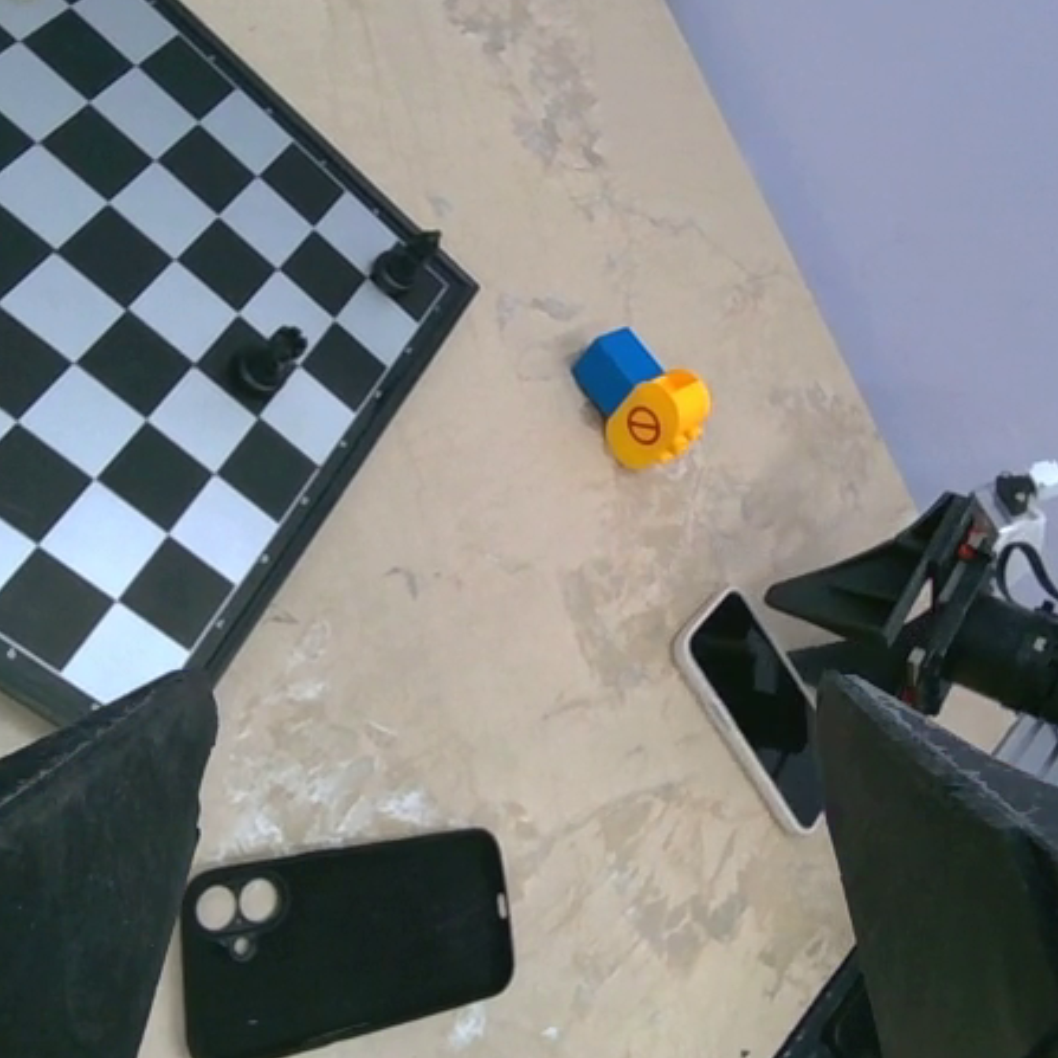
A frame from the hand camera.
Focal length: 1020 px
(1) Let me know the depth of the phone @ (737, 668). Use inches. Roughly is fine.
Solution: The phone @ (737, 668) has a depth from the camera of 25 inches.
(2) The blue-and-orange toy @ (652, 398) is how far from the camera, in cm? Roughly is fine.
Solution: The camera is separated from the blue-and-orange toy @ (652, 398) by 59 centimeters.
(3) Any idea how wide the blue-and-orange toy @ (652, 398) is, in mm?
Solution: To grasp the blue-and-orange toy @ (652, 398), the gripper must open about 57 millimeters.
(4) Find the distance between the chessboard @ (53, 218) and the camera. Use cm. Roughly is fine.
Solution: Measured from the camera, the chessboard @ (53, 218) is 43 centimeters away.
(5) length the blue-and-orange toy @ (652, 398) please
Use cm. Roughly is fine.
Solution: The real-world length of the blue-and-orange toy @ (652, 398) comes to approximately 8 centimeters.
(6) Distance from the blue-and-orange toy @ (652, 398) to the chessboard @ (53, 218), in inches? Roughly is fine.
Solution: Measured in 3D, the distance from the chessboard @ (53, 218) to the blue-and-orange toy @ (652, 398) is 13 inches.
